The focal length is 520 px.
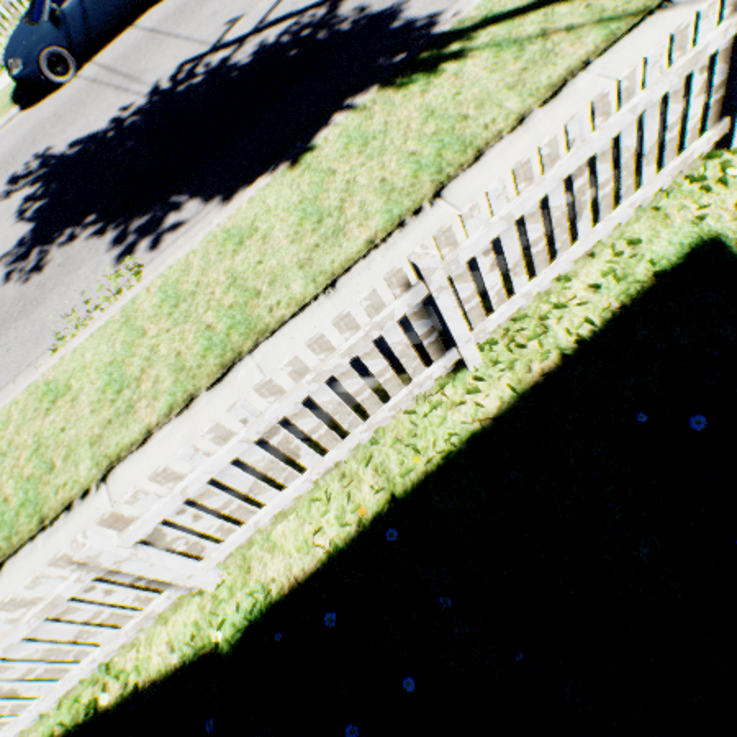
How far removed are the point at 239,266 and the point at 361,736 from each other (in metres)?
4.13

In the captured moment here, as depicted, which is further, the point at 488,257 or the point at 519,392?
the point at 519,392

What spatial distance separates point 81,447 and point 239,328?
77.9 inches

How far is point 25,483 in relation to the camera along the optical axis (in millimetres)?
5070

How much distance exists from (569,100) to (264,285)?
10.7 ft

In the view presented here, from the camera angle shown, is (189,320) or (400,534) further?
(189,320)

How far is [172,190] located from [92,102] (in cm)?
476

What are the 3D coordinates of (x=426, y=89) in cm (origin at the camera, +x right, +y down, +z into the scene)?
(61, -303, 559)

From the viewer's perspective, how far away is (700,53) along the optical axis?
3155 mm

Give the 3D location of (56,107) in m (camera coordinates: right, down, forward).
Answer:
(-6.60, -5.51, 10.34)

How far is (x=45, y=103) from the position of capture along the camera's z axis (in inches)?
423

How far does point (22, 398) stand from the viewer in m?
5.77

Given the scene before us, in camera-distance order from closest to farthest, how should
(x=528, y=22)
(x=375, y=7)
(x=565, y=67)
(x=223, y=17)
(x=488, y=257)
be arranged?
(x=488, y=257)
(x=565, y=67)
(x=528, y=22)
(x=375, y=7)
(x=223, y=17)

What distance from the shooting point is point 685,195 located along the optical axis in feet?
13.0

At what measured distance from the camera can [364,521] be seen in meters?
3.73

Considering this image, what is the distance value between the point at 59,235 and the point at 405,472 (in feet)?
22.3

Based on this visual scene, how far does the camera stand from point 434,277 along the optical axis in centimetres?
303

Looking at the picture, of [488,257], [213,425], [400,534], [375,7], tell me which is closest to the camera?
[213,425]

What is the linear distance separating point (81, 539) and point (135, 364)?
273cm

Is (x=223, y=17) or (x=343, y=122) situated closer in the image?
(x=343, y=122)

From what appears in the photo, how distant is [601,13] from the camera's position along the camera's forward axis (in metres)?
5.09

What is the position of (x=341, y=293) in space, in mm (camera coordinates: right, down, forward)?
(-259, -676, 4674)

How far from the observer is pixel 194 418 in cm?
464
